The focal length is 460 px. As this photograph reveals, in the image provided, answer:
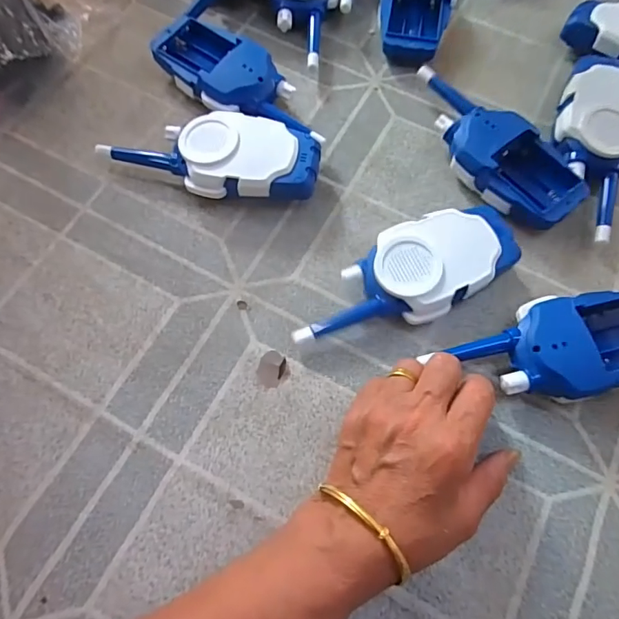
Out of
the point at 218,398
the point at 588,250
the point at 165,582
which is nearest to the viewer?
the point at 165,582

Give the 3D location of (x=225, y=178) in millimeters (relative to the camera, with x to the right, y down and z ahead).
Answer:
(-60, -93, 325)

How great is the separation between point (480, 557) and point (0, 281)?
0.36 m

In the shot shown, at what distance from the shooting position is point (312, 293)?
33.0cm

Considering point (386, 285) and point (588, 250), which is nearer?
point (386, 285)

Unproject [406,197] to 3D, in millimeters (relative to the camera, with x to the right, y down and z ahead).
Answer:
(77, -89, 361)

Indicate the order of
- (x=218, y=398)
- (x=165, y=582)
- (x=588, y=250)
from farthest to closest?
(x=588, y=250)
(x=218, y=398)
(x=165, y=582)

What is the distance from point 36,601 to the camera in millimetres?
247

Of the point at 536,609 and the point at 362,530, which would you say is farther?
the point at 536,609

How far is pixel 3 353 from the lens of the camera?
0.30m

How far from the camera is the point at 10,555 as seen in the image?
10.11 inches

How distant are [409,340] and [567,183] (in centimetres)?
16.9

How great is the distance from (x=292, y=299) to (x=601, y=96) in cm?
28.1

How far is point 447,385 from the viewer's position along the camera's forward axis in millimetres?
255

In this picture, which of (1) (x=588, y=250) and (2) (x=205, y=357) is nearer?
(2) (x=205, y=357)

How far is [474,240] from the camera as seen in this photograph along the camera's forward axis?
1.014ft

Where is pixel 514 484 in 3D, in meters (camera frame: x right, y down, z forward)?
(0.128, 0.109, 0.283)

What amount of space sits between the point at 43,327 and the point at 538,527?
34.2cm

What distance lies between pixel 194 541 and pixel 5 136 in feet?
1.08

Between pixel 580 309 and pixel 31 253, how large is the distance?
0.38 meters

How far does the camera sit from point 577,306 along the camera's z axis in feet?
0.96

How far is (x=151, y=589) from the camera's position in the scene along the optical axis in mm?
255

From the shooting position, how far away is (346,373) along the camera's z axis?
0.31m
